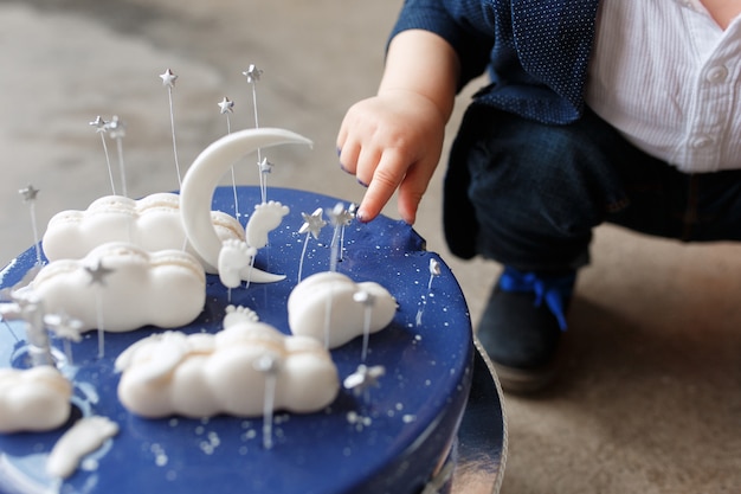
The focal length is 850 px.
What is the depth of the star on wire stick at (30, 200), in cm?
56.4
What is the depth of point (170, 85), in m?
0.638
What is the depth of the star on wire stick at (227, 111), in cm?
63.9
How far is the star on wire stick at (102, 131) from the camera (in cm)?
61.5
